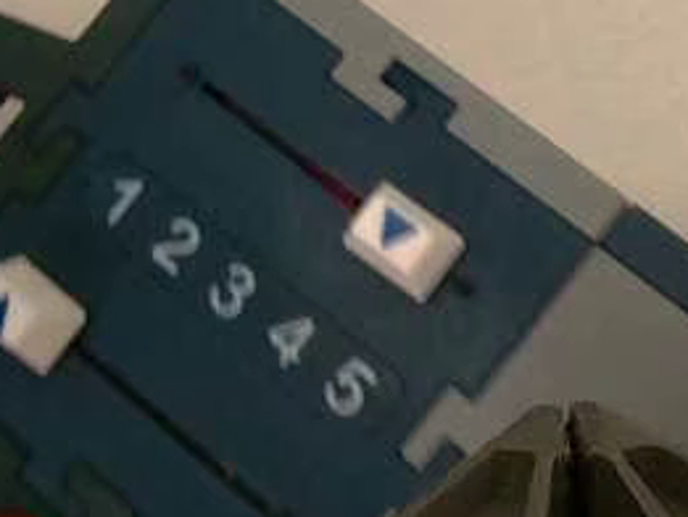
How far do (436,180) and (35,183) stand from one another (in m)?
0.081

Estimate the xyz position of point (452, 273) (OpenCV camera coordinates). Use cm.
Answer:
(2.1, 0.3, 21.2)

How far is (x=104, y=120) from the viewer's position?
233mm

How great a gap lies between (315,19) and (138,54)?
0.037m

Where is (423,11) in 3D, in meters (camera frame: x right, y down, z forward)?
(0.023, -0.069, 0.311)

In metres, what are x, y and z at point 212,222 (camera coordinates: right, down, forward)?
(-0.025, -0.007, 0.225)

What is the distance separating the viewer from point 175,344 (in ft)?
0.733

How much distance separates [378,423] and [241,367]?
29 mm

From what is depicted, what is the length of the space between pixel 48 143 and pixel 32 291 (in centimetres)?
3.3

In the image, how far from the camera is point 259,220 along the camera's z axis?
22.2 cm

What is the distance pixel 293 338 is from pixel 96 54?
72 mm

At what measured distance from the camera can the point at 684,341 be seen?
7.88 inches

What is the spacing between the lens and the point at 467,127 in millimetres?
215

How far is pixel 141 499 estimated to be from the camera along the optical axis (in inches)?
8.72

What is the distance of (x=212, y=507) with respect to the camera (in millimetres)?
218

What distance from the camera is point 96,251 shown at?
230 mm

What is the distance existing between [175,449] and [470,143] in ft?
0.267

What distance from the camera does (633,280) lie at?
0.668ft
